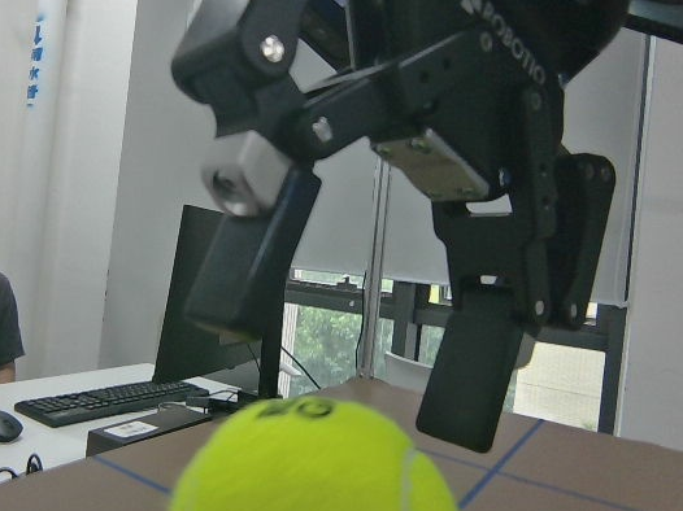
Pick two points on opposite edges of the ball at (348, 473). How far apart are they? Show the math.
Real size ≈ 5.4 cm
Endpoints: (183, 473), (439, 473)
Apparent size = 439 − 183 = 256 px
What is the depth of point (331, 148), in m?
0.130
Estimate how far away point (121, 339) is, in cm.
242.6
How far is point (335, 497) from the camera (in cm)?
11.0
